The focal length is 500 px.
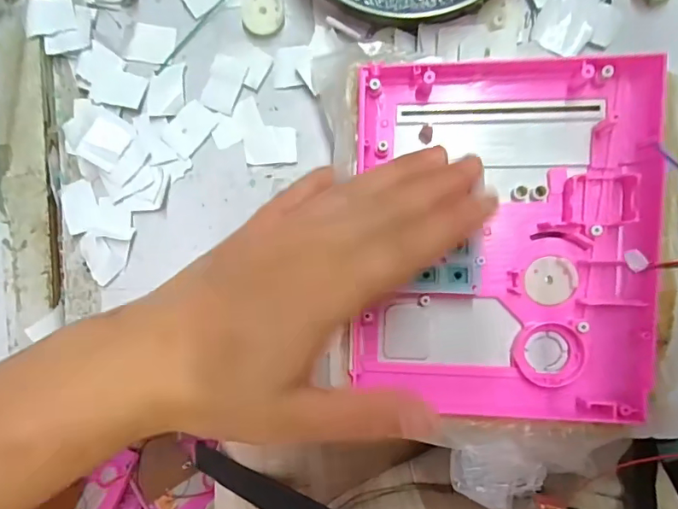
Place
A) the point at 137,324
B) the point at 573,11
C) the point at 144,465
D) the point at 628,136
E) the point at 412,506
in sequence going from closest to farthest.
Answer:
the point at 137,324 < the point at 628,136 < the point at 573,11 < the point at 412,506 < the point at 144,465

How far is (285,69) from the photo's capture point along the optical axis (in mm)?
283

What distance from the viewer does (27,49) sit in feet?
0.932

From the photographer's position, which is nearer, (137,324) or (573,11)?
(137,324)

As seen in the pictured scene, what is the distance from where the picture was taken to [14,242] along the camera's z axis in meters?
0.282

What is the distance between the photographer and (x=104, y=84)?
28.5cm

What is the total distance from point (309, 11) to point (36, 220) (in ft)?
0.637

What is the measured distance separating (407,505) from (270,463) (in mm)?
97

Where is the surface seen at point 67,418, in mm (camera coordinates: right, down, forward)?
(-99, 60, 172)

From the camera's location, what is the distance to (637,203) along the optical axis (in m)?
0.238

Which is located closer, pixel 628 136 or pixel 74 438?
pixel 74 438

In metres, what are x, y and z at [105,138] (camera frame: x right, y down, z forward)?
(-0.131, -0.064, 0.279)

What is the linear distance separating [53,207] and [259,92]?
0.136 m

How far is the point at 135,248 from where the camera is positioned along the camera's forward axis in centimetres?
28.6

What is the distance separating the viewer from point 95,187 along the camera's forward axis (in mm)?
289

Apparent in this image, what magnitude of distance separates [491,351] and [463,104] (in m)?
0.121

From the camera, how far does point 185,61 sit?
28.8cm

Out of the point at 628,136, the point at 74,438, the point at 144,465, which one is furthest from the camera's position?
the point at 144,465

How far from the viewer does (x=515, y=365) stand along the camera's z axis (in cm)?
24.5

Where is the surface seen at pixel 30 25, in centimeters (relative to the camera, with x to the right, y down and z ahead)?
(-17.3, -12.7, 28.2)

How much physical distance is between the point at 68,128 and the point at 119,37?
0.059 meters

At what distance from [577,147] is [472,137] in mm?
48

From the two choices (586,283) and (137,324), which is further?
(586,283)
